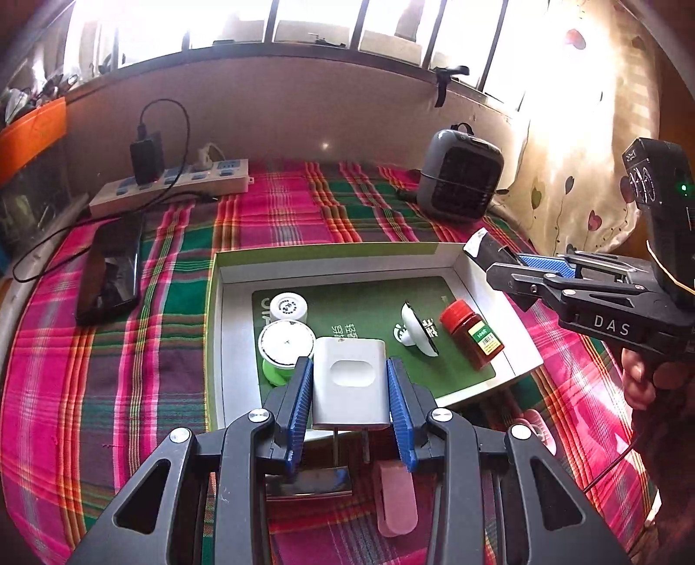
Prompt: What is the distance between the camera and the spot at pixel [245, 119]?
Response: about 34.8 cm

Prompt: Which one is more distant from the lens: the spot at pixel [416, 115] or the spot at pixel [290, 508]?
Response: the spot at pixel [416, 115]

Prompt: Camera-to-spot at pixel [329, 251] range?
Response: about 22.3 cm

Prompt: Camera-to-spot at pixel [457, 337] range?
Response: about 20.5 cm

